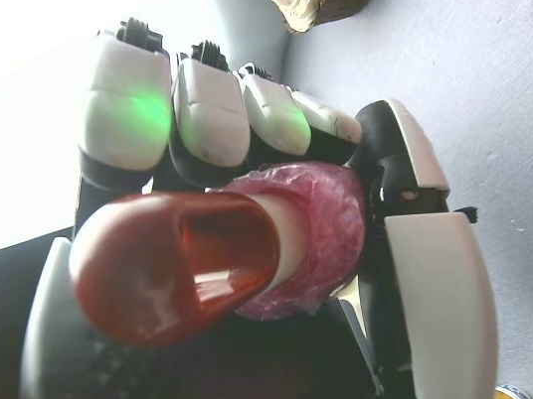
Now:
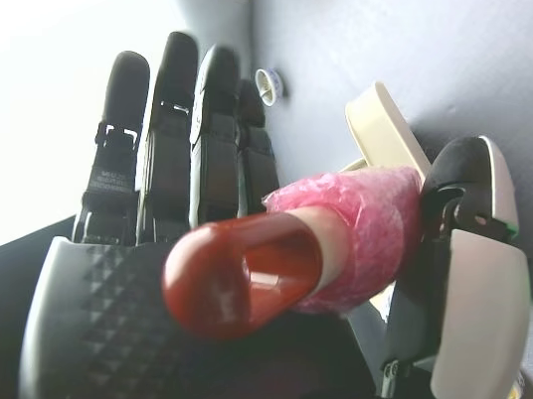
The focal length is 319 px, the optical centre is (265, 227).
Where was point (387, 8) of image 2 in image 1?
[437, 59]
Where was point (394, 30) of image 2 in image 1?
[441, 79]
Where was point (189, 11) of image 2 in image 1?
[228, 35]
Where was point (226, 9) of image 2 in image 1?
[267, 37]
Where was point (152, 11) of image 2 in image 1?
[193, 31]
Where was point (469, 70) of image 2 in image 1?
[513, 124]
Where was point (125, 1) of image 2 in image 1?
[169, 19]
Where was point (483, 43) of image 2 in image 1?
[530, 101]
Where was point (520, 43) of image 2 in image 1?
out of view
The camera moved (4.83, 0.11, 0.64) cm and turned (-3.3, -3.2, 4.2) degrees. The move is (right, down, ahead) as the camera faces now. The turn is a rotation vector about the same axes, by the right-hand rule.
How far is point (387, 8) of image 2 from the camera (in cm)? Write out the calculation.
In image 1: (437, 59)
Lens distortion: too large to triangulate
Depth ≈ 21.2 cm
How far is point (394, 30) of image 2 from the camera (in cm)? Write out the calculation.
In image 1: (441, 79)
Lens distortion: too large to triangulate
Depth ≈ 21.6 cm
